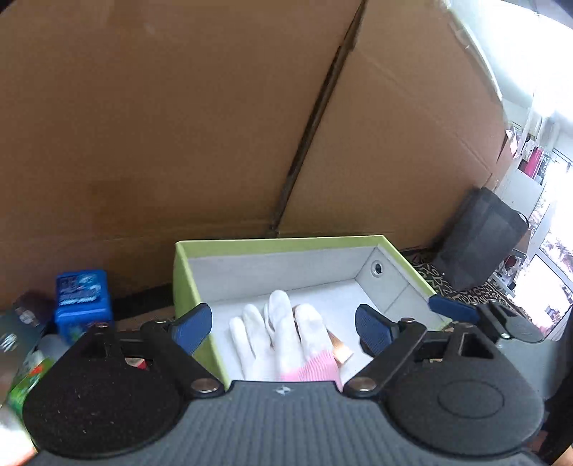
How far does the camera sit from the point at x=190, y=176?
The distance between the camera and the point at x=190, y=176 comes out to 204 millimetres.
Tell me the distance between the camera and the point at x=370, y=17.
The estimated depth of the point at x=370, y=17 from the camera is 168 millimetres.
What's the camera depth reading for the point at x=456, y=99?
From the look of it, the point at x=456, y=99 is 296 millimetres from the camera.
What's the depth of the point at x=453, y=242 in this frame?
The point at x=453, y=242 sits 521 millimetres from the camera.
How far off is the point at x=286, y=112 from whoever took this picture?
The point at x=286, y=112 is at a depth of 211 millimetres.
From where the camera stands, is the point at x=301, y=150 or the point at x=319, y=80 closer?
Of the point at x=301, y=150 and the point at x=319, y=80, the one in front from the camera's view is the point at x=319, y=80.
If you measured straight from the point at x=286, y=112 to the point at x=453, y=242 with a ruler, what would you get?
The point at x=286, y=112 and the point at x=453, y=242 sit about 512 millimetres from each other.
